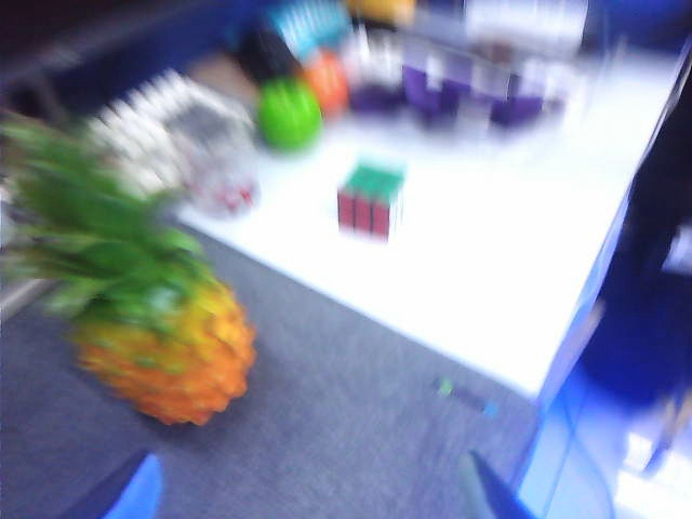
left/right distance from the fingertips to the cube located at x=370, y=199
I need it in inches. 0.8 in to the right
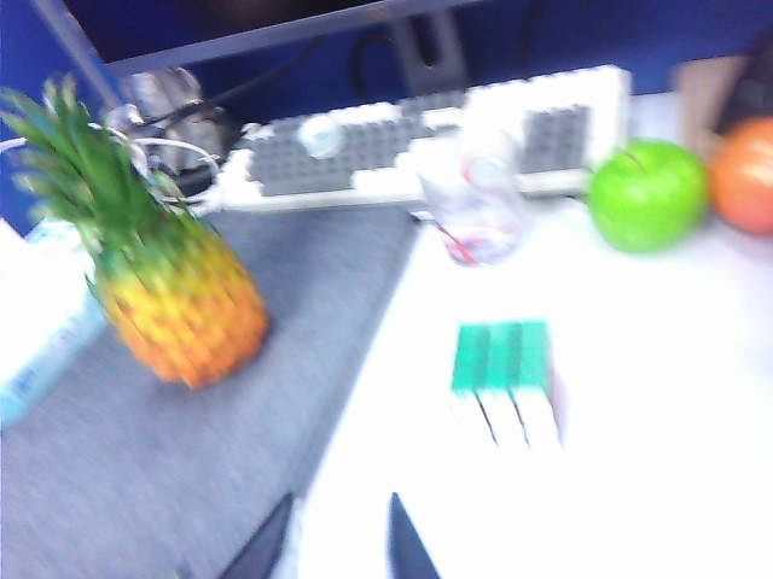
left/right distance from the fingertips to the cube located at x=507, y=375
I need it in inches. 2.7 in to the right
